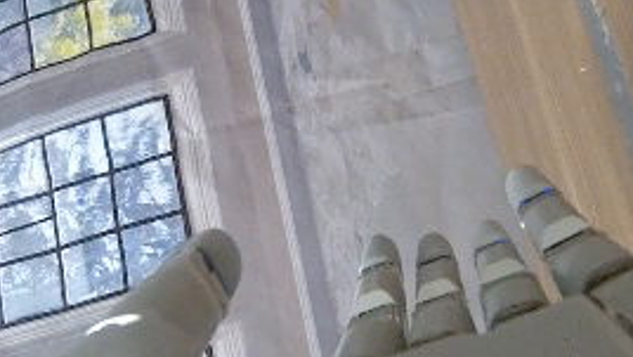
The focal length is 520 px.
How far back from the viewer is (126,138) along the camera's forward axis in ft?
1.778

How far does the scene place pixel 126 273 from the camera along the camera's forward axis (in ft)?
1.682

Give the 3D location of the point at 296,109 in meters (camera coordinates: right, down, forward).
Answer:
(-0.017, -0.060, 0.518)

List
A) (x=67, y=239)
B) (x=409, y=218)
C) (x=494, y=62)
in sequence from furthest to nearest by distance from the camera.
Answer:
1. (x=67, y=239)
2. (x=409, y=218)
3. (x=494, y=62)

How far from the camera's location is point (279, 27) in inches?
21.24

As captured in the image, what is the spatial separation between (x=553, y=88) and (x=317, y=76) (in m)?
0.264

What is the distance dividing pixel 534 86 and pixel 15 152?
19.96 inches

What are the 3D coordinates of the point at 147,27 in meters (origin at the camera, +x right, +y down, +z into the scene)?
(-0.168, -0.140, 0.562)

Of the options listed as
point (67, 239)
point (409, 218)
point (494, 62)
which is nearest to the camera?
point (494, 62)

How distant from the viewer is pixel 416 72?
0.511 meters

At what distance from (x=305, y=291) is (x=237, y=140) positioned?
150mm

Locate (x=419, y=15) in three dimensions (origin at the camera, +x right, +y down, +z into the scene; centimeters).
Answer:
(10.5, -14.8, 52.3)

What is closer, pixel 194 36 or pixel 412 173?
pixel 412 173

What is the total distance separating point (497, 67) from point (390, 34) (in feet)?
0.461

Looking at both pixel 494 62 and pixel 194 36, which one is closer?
pixel 494 62

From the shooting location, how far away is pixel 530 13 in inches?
12.15

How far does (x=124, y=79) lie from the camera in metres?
0.556

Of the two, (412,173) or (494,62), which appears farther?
(412,173)

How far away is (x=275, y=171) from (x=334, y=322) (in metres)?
0.142

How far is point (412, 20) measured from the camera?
52.3 centimetres

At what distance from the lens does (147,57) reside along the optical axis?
0.555 metres

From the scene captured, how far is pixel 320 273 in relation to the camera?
48.0cm

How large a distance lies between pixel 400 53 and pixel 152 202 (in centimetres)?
27.5
